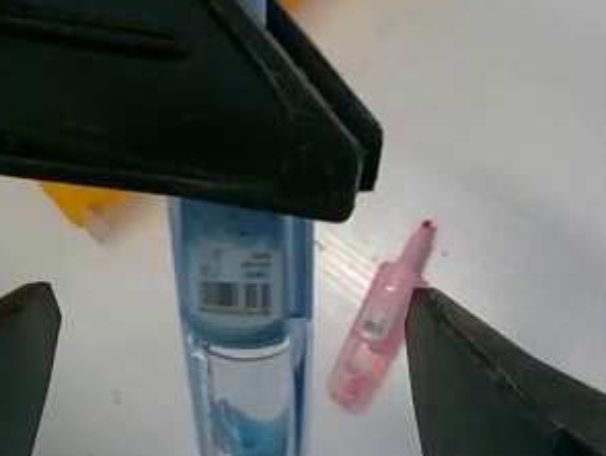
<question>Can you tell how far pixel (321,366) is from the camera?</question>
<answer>46.6 centimeters.</answer>
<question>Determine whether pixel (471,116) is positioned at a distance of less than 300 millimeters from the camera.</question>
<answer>No.</answer>
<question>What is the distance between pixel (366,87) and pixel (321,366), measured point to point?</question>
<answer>17.9 centimeters.</answer>
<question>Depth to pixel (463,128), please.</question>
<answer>48.3 centimeters.</answer>
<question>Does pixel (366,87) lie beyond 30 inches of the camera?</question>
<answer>No.</answer>
